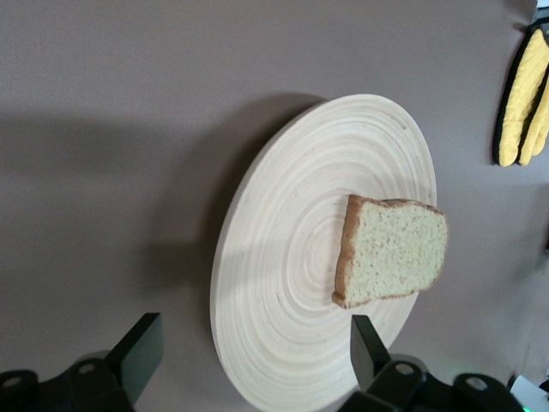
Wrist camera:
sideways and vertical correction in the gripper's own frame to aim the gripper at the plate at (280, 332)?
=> 13 mm right and 64 mm down
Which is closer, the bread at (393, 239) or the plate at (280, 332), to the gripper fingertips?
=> the plate
